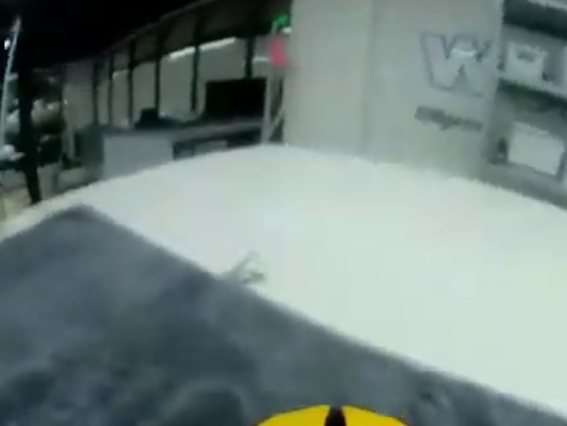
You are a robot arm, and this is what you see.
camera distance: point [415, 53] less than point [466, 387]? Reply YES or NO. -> NO.
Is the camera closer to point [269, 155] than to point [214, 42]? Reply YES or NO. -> YES.
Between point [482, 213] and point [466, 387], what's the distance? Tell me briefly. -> Straight line: 0.429 m.
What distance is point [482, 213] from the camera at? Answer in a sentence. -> The depth is 0.486 m.
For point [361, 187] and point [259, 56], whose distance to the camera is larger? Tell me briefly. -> Farther: point [259, 56]
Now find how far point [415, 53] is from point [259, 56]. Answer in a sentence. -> That's roughly 1.953 m.
